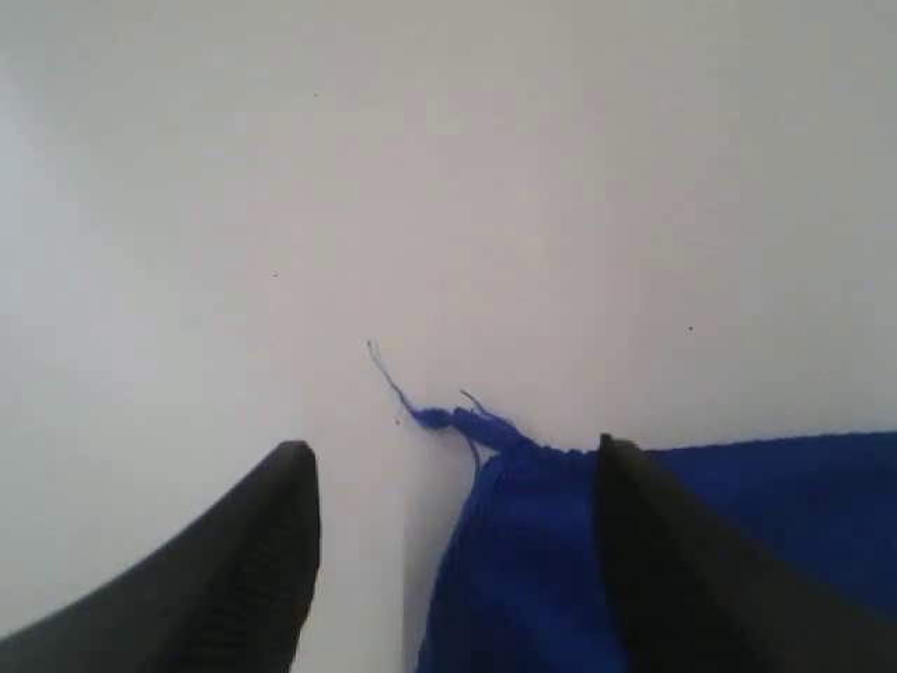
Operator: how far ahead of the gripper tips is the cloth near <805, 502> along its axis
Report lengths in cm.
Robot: 3.9
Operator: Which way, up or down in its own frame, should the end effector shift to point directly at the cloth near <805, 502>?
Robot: down
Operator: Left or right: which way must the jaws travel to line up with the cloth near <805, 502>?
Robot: right
